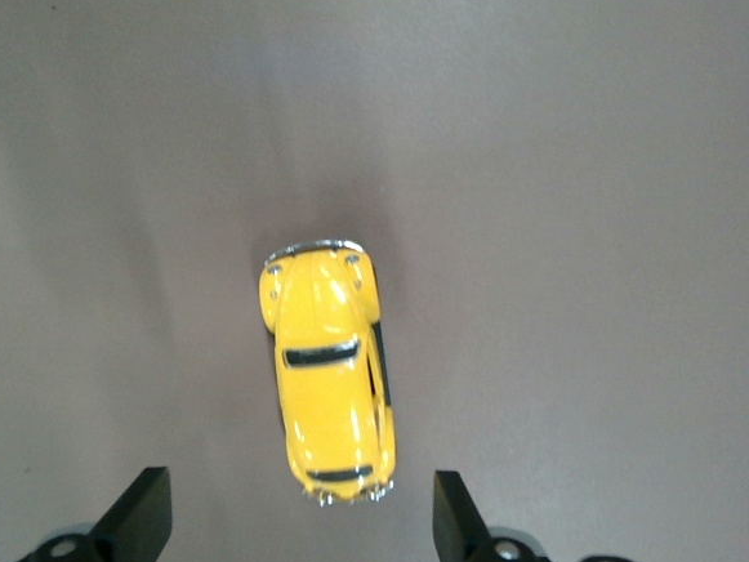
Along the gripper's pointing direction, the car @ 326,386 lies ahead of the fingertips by 1.1 in.
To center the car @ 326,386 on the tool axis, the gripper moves 0.2 in right and 1.0 in up.
